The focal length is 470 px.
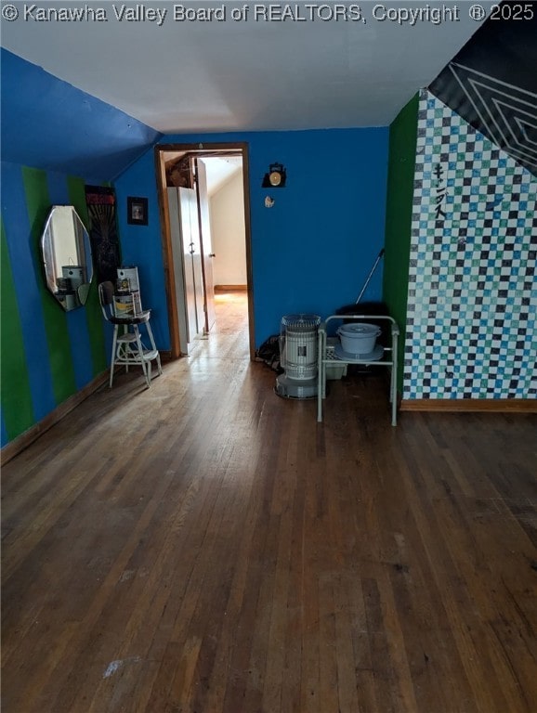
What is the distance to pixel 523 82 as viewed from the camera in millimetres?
2105

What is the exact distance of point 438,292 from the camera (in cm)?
328

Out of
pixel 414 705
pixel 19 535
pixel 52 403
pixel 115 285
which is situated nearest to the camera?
pixel 414 705

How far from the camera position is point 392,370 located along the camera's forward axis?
332cm

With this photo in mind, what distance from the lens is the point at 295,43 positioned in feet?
6.76

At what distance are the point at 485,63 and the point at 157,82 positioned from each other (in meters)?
1.67

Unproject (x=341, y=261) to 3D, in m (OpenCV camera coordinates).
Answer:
(0.69, -0.90, 4.44)

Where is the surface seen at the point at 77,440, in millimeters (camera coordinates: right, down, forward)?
(-1278, 563, 3143)

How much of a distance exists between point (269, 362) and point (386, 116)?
233 centimetres

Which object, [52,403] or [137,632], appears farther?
[52,403]

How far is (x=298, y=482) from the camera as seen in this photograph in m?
2.59

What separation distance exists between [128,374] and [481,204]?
3267 millimetres

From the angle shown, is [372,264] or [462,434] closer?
[462,434]

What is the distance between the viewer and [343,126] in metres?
4.11

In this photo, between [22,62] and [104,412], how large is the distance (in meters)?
2.29

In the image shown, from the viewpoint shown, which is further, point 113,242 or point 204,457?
point 113,242

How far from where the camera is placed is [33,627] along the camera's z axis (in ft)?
5.63

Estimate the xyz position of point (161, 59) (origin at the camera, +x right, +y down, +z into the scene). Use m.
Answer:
(-0.51, -1.40, 2.21)

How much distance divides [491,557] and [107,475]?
2019 millimetres

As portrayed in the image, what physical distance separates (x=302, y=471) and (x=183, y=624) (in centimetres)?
116

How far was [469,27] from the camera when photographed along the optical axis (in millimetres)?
1919

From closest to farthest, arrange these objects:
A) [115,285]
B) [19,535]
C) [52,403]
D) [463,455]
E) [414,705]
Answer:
[414,705] → [19,535] → [463,455] → [52,403] → [115,285]

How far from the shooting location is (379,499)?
95.3 inches
